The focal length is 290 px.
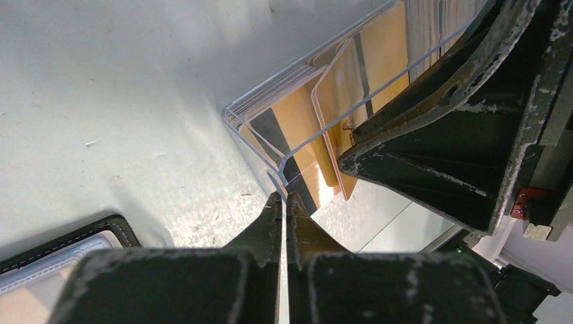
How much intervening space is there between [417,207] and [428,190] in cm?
21.8

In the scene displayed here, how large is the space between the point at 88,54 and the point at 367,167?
13.4 cm

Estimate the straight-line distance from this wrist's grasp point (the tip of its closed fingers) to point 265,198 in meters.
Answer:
0.050

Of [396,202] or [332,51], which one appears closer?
[332,51]

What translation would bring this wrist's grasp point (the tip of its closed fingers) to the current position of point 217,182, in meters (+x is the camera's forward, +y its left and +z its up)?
(0.021, 0.040, 0.007)

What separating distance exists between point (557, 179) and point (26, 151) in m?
0.203

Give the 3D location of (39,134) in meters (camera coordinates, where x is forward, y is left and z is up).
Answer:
(0.113, 0.098, 0.011)

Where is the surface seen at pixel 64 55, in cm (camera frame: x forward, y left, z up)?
(10.7, 8.3, 4.0)

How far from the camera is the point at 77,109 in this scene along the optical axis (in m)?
0.116

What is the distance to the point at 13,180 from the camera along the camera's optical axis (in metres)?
0.115

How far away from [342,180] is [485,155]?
0.273ft

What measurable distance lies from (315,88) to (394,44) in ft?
0.252

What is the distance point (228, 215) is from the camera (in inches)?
7.31

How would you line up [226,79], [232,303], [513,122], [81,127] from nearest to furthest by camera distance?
[232,303] < [513,122] < [81,127] < [226,79]

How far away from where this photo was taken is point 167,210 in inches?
6.30

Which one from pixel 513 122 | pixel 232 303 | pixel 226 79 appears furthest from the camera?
pixel 226 79

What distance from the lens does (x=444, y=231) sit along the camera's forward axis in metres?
0.429

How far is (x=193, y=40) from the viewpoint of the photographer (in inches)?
5.05

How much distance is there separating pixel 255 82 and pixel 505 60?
0.108 m

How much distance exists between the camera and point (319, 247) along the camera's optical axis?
0.081m

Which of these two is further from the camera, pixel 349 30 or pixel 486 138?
pixel 349 30

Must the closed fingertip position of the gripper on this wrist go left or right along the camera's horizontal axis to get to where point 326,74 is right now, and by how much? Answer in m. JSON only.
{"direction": "right", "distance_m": 0.022}

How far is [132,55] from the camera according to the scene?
0.118 m

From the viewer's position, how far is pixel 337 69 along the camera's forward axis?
0.160 metres

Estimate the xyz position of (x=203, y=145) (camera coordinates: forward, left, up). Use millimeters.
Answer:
(154, 45, 9)

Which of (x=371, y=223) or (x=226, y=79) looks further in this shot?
(x=371, y=223)

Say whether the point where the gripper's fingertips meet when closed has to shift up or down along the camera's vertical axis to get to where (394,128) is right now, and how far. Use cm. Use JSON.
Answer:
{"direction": "up", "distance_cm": 3.4}
